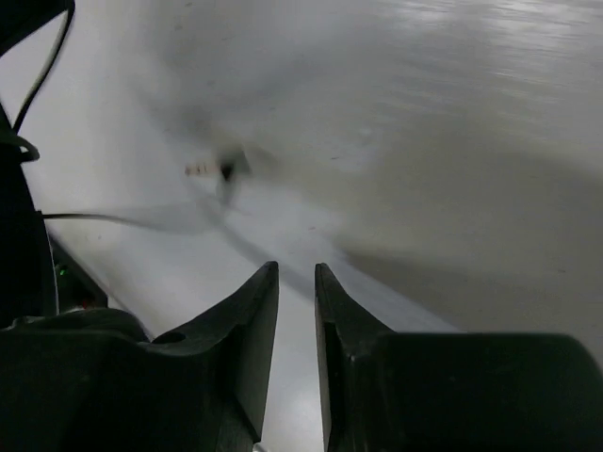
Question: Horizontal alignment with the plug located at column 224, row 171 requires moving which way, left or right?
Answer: Left.

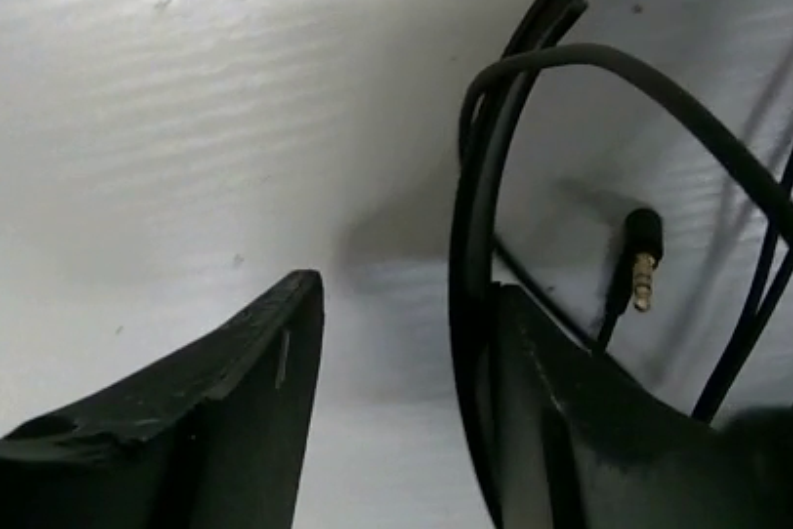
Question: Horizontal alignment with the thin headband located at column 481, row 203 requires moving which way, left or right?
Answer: Right.

